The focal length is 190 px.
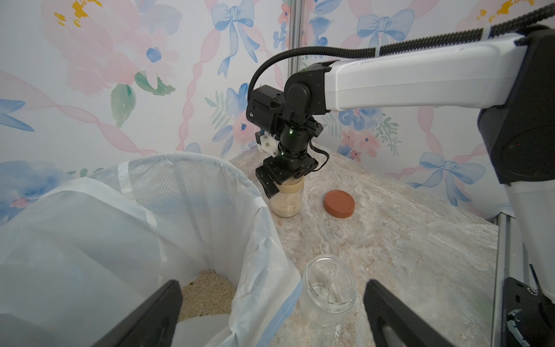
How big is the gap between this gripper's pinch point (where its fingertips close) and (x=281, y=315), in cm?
10.9

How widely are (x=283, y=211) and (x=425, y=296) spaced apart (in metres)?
0.324

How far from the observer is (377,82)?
0.235m

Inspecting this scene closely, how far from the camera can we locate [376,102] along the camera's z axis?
0.810 ft

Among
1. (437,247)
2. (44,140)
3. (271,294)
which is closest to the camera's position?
(271,294)

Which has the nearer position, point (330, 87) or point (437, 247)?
point (330, 87)

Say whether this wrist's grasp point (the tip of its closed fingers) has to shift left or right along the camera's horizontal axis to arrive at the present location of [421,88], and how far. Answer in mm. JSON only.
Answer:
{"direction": "right", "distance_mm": 167}

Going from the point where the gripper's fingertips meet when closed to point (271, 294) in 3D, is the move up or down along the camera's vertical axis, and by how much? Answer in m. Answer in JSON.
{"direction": "down", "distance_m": 0.030}

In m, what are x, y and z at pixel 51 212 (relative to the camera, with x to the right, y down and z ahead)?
(-0.209, 0.031, 0.181)

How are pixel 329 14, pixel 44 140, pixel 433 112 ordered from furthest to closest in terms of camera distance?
pixel 329 14 > pixel 433 112 > pixel 44 140

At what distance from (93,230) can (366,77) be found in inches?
13.67

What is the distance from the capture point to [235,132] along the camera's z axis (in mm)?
686

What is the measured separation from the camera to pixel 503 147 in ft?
0.607

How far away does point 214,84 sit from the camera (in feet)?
1.844

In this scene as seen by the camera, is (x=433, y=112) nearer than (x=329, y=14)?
Yes

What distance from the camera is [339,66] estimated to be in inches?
9.77

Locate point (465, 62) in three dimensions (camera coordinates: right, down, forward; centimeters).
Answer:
(18.9, -10.5, 19.1)

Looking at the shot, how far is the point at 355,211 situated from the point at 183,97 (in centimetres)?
53.9

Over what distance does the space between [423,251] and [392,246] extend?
0.208 ft

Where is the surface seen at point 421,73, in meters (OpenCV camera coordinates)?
(0.161, -0.105, 0.211)

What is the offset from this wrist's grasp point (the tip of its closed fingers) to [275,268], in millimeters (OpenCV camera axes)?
(1, 15, 54)

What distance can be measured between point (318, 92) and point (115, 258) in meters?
0.321

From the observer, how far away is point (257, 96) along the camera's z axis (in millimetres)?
347

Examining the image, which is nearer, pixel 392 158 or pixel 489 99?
pixel 489 99

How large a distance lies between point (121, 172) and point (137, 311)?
20.9cm

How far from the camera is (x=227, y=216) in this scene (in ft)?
0.870

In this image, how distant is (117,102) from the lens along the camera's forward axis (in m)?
0.422
